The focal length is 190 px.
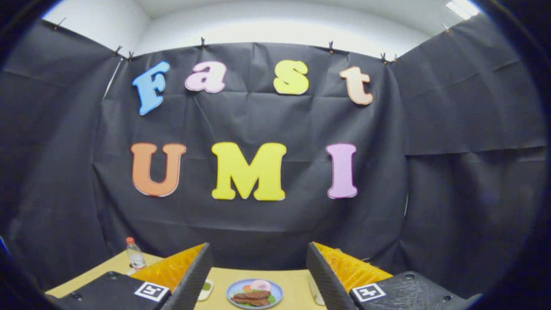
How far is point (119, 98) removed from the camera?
0.800m

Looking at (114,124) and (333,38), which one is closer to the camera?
(114,124)

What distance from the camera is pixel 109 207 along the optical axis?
69.3cm

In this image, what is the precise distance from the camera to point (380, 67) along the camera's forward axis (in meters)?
0.963

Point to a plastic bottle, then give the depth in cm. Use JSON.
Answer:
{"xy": [135, 254], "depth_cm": 43.2}

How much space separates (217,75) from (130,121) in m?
0.559

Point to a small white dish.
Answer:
[205, 289]

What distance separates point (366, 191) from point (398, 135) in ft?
1.293

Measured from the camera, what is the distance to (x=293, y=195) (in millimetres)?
852

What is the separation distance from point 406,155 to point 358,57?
0.744m

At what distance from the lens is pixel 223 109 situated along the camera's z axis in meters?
0.875

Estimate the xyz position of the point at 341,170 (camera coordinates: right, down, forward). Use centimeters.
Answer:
(32.0, 8.3, 88.4)

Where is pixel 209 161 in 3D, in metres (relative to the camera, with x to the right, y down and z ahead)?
(-0.298, 0.033, 0.837)

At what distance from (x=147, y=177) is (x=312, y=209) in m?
0.816

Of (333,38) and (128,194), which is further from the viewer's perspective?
(333,38)

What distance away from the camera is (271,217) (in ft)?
2.699

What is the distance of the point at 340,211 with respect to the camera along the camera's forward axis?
2.832ft

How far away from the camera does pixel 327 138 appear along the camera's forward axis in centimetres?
91.0

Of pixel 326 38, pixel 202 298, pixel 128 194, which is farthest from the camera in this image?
pixel 326 38
